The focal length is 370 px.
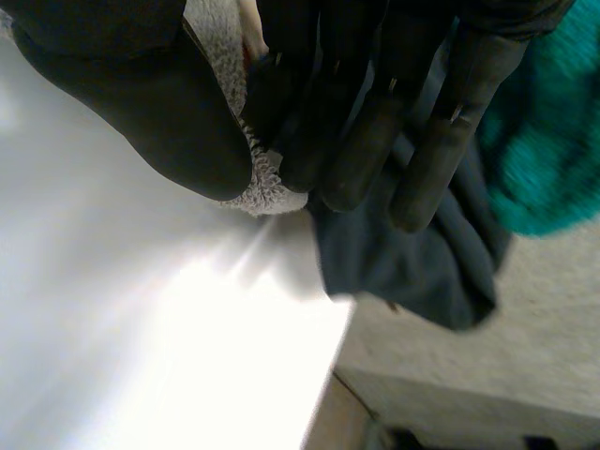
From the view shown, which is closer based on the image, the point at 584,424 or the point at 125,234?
the point at 125,234

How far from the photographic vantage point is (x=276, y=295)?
0.757 feet

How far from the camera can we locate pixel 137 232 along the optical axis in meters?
0.170

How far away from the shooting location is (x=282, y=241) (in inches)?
9.50

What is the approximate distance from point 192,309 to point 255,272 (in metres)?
0.046

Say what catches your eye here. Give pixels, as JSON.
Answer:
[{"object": "grey towel", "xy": [267, 187]}]

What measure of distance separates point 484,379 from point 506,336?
8.42 inches

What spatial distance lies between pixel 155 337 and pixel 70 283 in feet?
0.152

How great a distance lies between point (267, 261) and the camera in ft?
0.751

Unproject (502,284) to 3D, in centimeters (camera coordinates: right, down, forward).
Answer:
(45.6, 13.9, 81.2)

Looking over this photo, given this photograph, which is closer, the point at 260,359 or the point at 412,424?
the point at 260,359

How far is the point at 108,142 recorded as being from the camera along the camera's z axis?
0.169 metres

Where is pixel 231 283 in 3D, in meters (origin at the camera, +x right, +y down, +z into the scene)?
(-0.037, 0.034, 0.207)

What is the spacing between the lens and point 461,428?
1241mm

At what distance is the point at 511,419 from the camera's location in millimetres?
1093

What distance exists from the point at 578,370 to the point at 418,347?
37.5cm

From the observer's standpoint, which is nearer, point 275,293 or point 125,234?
point 125,234

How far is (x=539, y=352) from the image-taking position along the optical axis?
0.889m
